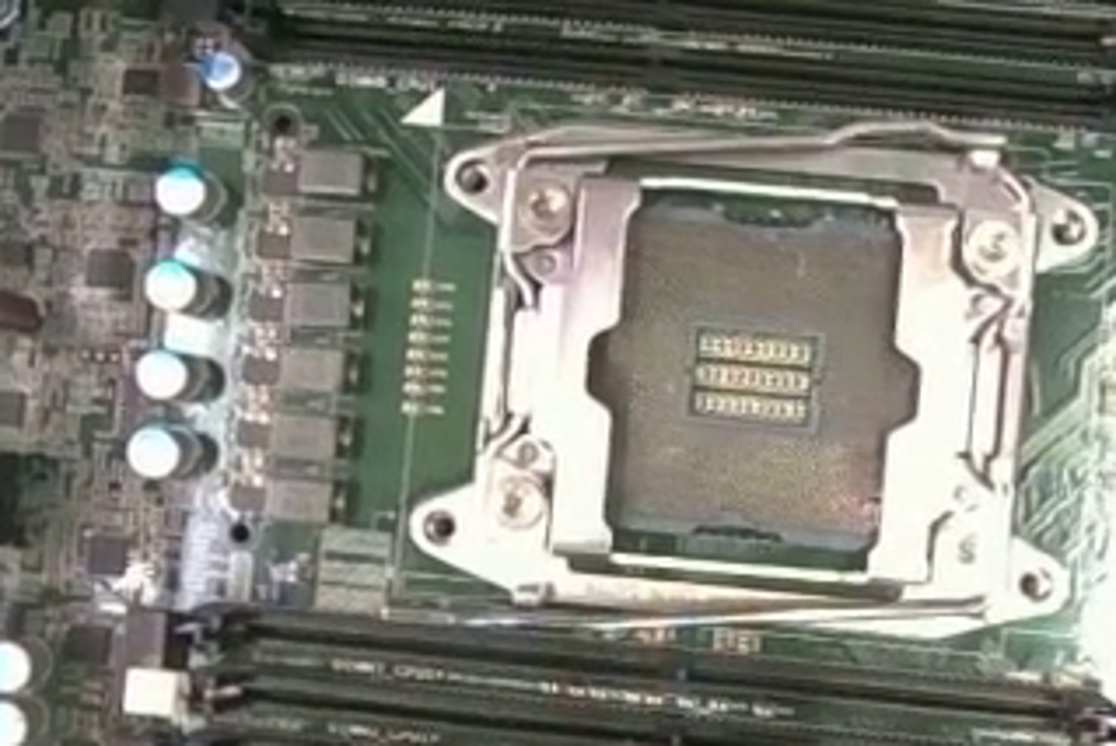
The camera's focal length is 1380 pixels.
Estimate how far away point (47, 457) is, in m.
0.224
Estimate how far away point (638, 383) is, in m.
0.216
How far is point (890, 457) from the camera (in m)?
0.214
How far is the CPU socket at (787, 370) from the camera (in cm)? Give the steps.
Real size ≈ 8.3 cm
Edges: (488, 346), (1018, 389)
Size in pixels = sqrt((1018 - 488)^2 + (389 - 346)^2) = 532 px
Depth = focal length * real size / size in pixels = 1380 * 8.3 / 532 = 21.5 cm
